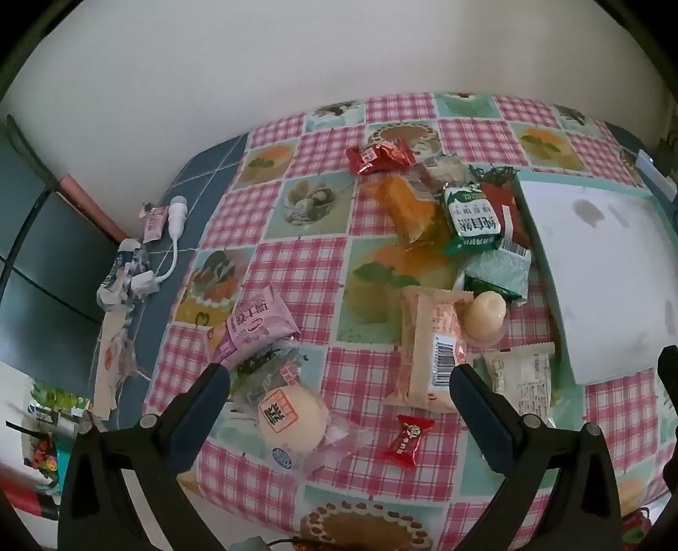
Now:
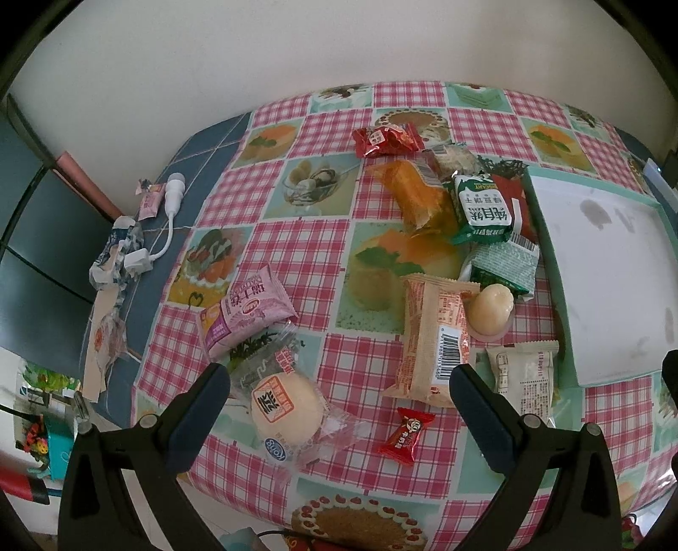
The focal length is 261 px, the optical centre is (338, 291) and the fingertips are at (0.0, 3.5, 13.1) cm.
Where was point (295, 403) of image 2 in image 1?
[299, 413]
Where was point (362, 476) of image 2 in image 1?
[367, 482]
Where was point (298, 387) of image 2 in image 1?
[302, 398]
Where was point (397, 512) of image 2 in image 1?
[402, 516]
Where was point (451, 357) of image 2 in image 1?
[446, 365]
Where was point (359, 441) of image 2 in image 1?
[363, 449]
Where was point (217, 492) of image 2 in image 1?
[228, 503]
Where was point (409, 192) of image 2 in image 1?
[401, 207]
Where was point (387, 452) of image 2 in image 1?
[389, 458]
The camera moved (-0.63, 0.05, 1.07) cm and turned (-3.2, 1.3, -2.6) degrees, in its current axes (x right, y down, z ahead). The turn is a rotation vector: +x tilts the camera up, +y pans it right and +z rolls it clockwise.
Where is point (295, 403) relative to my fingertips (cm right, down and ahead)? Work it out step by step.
Same point in image 1: (299, 413)
Lens distortion: small
Corrected for the turn = (299, 413) rotated by (3.2, -1.3, 2.6) degrees = (289, 394)
Disparity in y = 394 − 403 = -9 px, too small to triangulate
Depth ≈ 16.5 cm
Right of the camera ≈ -2.9 cm
Down from the camera ≈ 7.6 cm
From the fingertips = (right, down, depth) − fingertips = (-2.9, 7.6, 16.5) − (0.0, 3.5, 13.1) = (-2.9, 4.1, 3.4) cm
Between the fingers? no
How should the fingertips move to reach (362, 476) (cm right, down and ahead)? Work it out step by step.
Same point in image 1: (367, 482)
Lens distortion: too large to triangulate
Depth ≈ 15.8 cm
Right of the camera ≈ 1.9 cm
Down from the camera ≈ 13.8 cm
From the fingertips = (right, down, depth) − fingertips = (1.9, 13.8, 15.8) − (0.0, 3.5, 13.1) = (1.9, 10.3, 2.7) cm
Between the fingers? no
